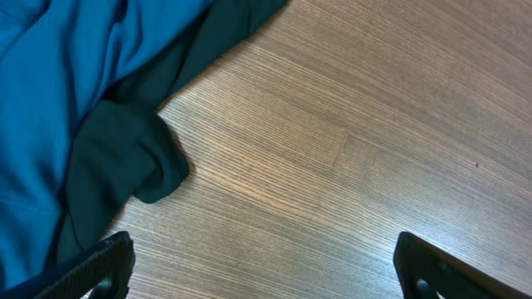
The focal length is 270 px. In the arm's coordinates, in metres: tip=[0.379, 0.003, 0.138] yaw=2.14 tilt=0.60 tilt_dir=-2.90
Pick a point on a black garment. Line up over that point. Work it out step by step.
Black garment: at (128, 161)
Going straight down, the gripper lands at: (229, 205)
Offset right in the image ≈ -0.076 m
Offset up in the image ≈ 0.035 m
Image right, in the arm's axes = (cos(yaw), sin(yaw)) = (cos(2.14), sin(2.14)) = (-0.539, 0.842)
Image up, in the arm's axes = (-sin(yaw), cos(yaw)) = (-0.842, -0.539)
Move = offset right × image right + offset up × image up = -0.076 × (-0.539, 0.842) + 0.035 × (-0.842, -0.539) = (0.011, -0.083) m
New position = tip + move = (0.379, 0.003) + (0.011, -0.083) = (0.390, -0.080) m
Distance to move = √(0.011² + (-0.083)²) = 0.084 m
Lined up before moving (within 0.02 m)? 0.084 ≥ 0.02, so no
